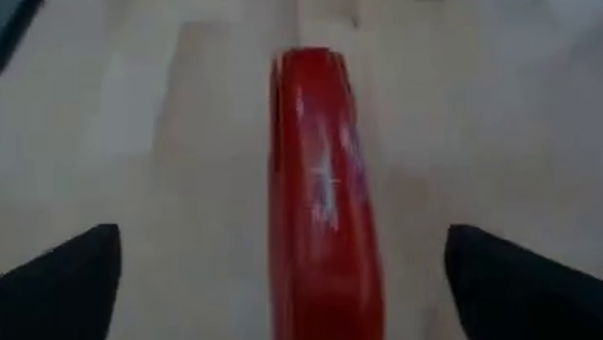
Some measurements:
Out of point (594, 242) and point (306, 44), the one further from the camera is point (306, 44).
Point (494, 97) lies at roughly 0.316 metres from the camera.
Point (77, 41) lies at roughly 0.354 metres from the camera.
From the viewpoint of this photo, point (403, 75) is 0.329 metres away.
